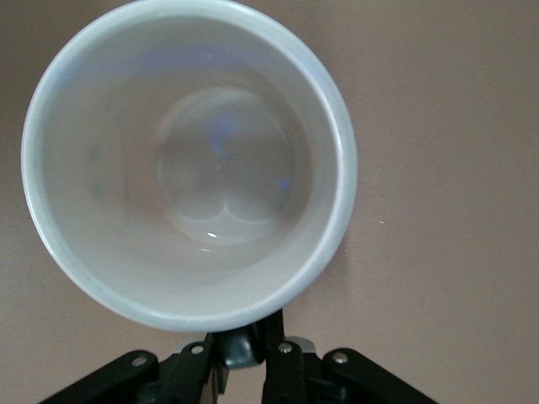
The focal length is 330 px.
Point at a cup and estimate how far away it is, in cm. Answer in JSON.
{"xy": [189, 164], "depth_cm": 17.8}
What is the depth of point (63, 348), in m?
0.20
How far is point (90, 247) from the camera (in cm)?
11.2
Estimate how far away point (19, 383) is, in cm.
20.7
